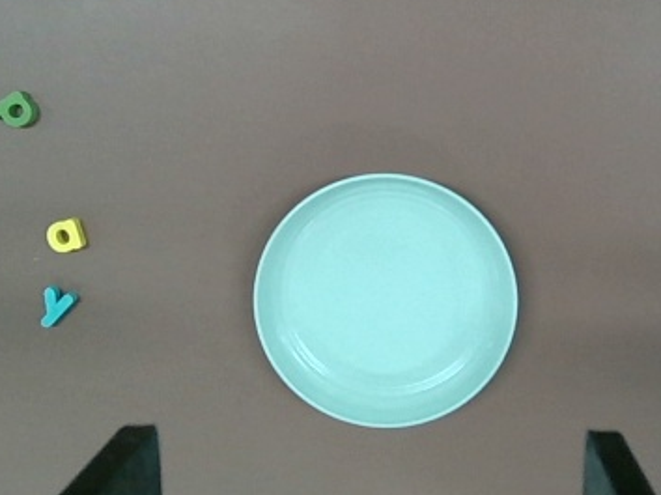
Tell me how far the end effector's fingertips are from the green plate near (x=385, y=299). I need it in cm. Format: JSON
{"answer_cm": 40.1}

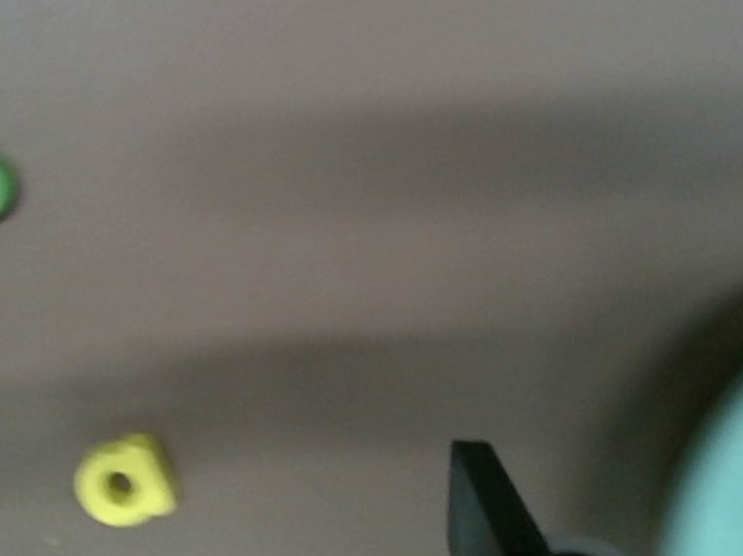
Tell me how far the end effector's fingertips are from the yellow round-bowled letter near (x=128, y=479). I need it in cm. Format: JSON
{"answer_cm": 9.6}

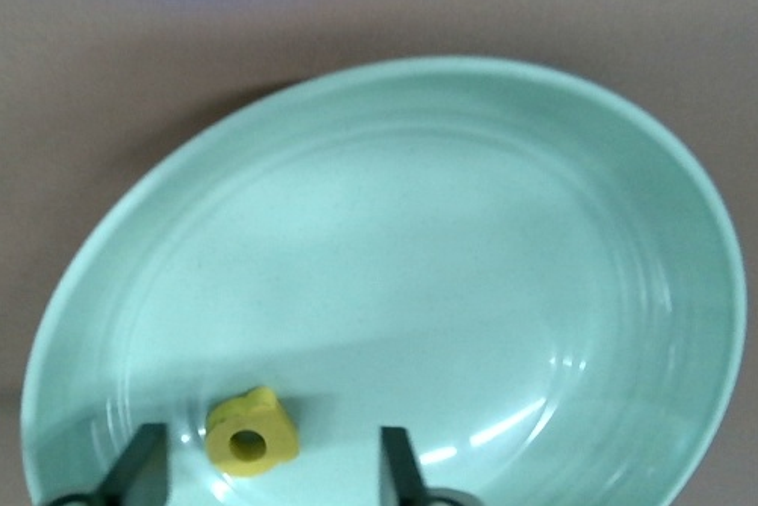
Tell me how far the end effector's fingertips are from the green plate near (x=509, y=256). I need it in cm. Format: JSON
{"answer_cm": 8.6}

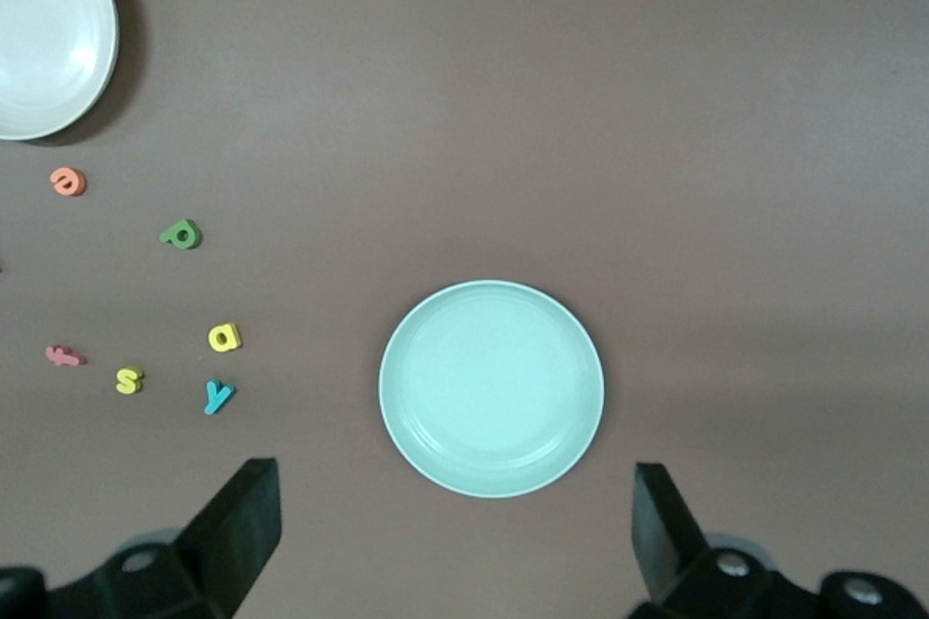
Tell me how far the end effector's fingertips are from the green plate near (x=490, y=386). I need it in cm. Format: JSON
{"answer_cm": 39.0}

